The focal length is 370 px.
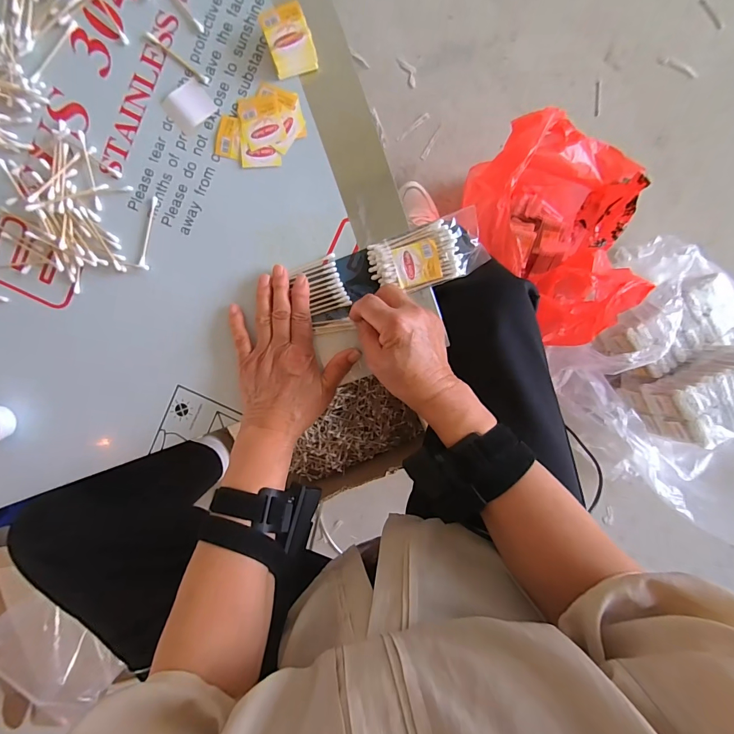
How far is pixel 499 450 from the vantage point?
30.7 cm

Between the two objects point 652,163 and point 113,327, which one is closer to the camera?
point 113,327

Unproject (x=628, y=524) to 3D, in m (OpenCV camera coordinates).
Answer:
(0.600, 0.361, 0.847)

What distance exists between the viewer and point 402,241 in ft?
1.218

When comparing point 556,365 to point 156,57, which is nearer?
point 156,57

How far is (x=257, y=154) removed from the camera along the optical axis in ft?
1.223

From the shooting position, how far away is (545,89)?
31.45 inches

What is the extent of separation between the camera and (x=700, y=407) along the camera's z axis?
0.624m

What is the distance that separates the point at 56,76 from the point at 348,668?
22.50 inches

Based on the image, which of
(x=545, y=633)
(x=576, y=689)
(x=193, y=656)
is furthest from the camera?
(x=193, y=656)

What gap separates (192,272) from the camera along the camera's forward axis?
38.2 cm

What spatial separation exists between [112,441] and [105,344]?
10.6 centimetres

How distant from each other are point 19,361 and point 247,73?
1.260 ft

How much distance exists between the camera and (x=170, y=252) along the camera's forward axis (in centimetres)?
38.1

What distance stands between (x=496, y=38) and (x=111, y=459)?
1051mm

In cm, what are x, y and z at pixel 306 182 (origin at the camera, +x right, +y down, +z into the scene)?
(-6.2, -18.8, 37.8)

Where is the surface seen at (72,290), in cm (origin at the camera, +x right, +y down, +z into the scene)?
(-30.6, -7.9, 38.3)

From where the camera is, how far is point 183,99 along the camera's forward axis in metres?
0.369

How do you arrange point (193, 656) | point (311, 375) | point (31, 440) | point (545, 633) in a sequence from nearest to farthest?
point (545, 633) < point (193, 656) < point (311, 375) < point (31, 440)

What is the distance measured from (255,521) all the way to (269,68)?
429 mm

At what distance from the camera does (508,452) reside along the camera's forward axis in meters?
0.309

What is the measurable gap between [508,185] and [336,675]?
607mm
